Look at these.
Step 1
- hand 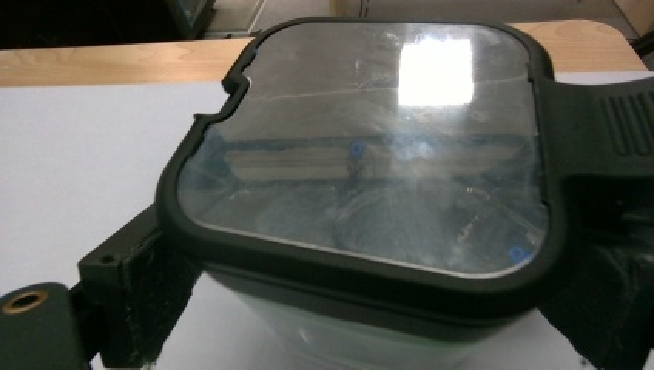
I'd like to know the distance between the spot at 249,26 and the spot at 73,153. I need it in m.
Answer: 1.609 m.
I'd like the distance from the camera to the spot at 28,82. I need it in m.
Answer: 0.304 m.
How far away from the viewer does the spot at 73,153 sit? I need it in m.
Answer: 0.208 m.
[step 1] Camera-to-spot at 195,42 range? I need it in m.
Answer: 0.311 m.
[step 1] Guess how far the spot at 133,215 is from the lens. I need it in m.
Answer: 0.173 m.
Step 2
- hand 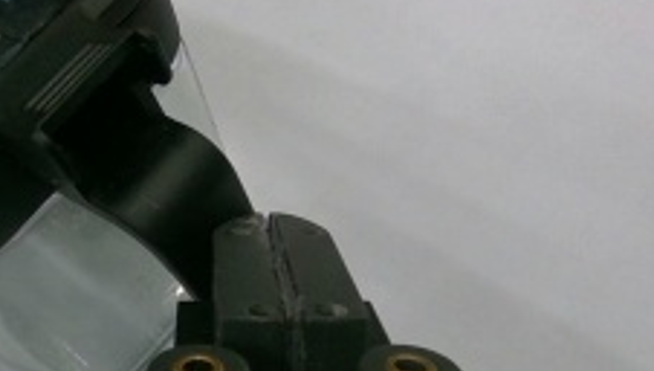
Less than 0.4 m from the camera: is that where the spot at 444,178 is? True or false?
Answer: True.
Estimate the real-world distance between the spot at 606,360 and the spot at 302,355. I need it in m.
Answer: 0.094 m.
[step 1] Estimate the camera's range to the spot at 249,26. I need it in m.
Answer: 1.618 m.
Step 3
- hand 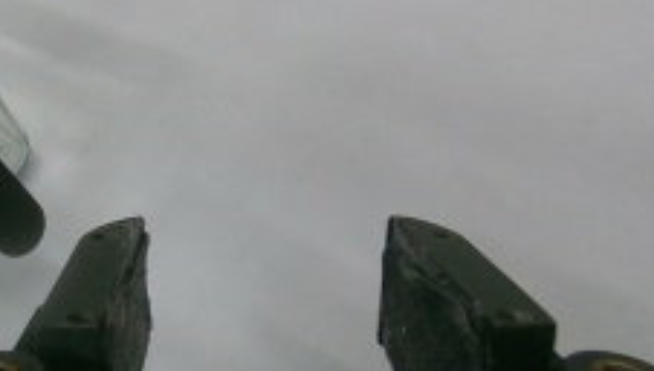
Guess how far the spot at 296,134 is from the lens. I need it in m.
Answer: 0.184 m.
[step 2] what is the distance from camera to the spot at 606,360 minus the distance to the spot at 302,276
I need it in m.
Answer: 0.060 m.
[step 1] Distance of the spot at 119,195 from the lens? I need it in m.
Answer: 0.183 m.
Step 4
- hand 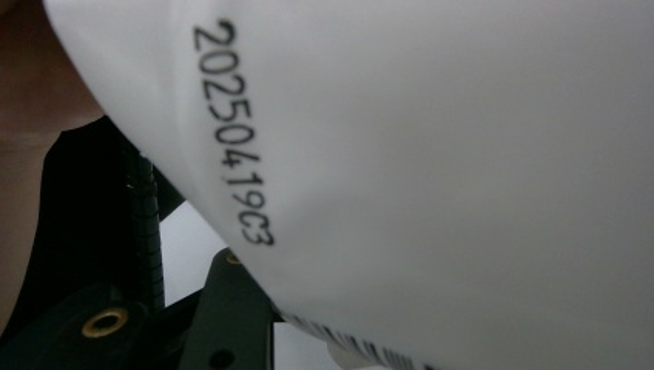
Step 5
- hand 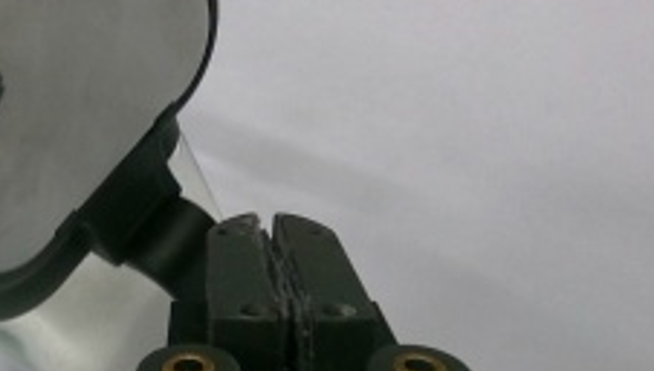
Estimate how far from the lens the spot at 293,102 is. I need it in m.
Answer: 0.264 m.
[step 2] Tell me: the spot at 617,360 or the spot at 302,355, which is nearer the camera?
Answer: The spot at 302,355.
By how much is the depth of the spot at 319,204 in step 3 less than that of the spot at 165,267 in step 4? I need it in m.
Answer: 0.155 m.
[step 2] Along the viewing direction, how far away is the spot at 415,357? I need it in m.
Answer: 0.075 m.
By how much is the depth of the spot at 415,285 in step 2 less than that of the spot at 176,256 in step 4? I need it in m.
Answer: 0.165 m.
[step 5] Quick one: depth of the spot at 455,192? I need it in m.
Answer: 0.217 m.
